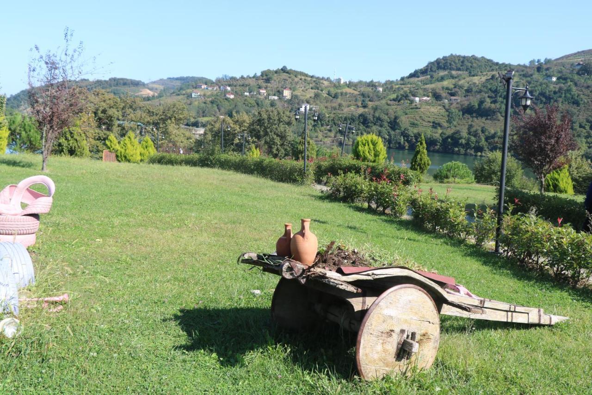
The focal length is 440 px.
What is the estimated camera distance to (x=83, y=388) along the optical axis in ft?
9.98

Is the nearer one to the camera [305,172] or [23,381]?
[23,381]

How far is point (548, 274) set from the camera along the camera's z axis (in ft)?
22.4

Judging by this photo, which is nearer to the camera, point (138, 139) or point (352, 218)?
point (352, 218)

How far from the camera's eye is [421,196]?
11.1m

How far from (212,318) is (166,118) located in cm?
5843

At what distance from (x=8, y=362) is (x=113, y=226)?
539 cm

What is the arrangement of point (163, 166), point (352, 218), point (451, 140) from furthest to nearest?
point (451, 140) → point (163, 166) → point (352, 218)

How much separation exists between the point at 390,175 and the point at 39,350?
47.9 feet

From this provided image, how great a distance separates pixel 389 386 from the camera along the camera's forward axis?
2988 mm

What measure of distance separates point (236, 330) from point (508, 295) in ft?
12.2

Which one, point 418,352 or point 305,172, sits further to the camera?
point 305,172

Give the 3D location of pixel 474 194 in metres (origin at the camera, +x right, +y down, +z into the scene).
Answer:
(8.83, -0.16, 21.64)

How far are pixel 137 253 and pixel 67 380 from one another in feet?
12.0

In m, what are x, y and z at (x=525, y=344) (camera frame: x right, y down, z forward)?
(2.10, 1.35, 4.01)

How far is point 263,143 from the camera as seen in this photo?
50.7 meters

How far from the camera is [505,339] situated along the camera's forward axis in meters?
4.12

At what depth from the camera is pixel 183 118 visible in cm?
6091

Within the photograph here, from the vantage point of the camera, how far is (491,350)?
151 inches

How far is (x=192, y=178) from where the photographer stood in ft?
61.5

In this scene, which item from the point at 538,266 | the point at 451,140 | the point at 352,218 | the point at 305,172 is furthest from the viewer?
the point at 451,140

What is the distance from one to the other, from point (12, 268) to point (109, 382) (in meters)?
1.63

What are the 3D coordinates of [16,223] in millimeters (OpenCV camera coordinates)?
(-3834, 356, 6016)
